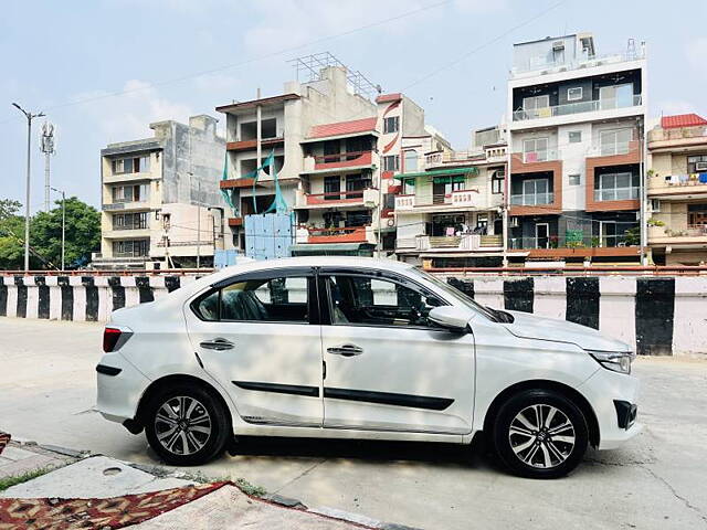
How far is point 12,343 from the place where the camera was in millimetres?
10672

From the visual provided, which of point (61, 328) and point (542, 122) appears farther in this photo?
point (542, 122)

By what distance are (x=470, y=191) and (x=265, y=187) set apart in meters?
16.6

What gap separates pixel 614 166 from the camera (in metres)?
31.7

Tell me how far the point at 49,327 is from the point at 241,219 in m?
30.0

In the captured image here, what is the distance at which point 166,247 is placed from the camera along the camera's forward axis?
149 feet

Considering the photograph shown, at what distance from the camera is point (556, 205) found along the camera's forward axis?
32.7 m

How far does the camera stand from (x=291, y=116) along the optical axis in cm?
4019

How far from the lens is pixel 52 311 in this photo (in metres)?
15.2

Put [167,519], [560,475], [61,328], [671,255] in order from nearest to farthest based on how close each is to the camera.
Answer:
[167,519] → [560,475] → [61,328] → [671,255]

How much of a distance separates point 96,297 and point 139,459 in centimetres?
1147

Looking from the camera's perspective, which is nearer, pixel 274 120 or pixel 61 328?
pixel 61 328

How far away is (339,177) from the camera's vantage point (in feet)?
130

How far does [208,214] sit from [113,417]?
146 ft

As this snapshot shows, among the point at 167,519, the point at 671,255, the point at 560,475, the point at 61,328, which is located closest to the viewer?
the point at 167,519

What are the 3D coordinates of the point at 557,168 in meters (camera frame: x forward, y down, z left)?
(32.88, -6.02, -12.70)

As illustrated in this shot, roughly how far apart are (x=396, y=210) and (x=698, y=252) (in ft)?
60.1

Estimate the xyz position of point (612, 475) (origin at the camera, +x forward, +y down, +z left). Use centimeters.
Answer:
(377, 150, -185)

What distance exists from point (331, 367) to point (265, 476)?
908 millimetres

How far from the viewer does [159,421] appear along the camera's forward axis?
4016 millimetres

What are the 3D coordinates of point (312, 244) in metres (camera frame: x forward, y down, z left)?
(39.19, -1.52, 3.08)

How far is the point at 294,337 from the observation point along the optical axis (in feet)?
12.8

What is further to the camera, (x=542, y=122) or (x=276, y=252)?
(x=276, y=252)
